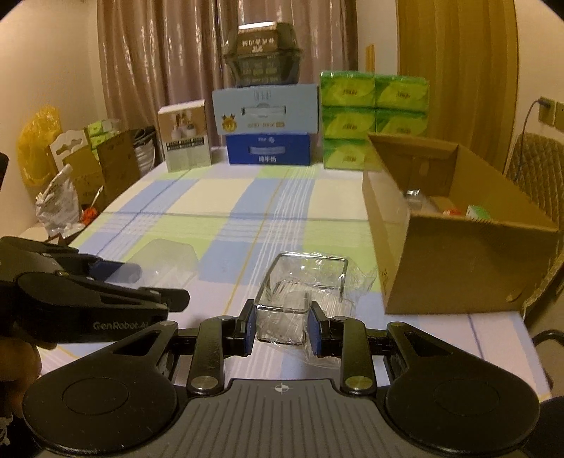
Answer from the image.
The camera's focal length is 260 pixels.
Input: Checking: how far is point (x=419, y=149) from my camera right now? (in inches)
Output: About 18.1 inches from the camera.
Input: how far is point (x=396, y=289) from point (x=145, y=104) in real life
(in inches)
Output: Just about 78.2 inches.
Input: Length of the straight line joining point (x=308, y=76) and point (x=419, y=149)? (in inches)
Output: 48.0 inches or so.
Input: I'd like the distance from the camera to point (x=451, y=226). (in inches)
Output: Looks like 8.0 inches.
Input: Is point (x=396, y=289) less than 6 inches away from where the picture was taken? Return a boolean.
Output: False
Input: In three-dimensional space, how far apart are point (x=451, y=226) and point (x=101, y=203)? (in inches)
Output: 56.8 inches
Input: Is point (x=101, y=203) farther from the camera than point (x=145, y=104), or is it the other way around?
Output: Point (x=145, y=104), by depth.
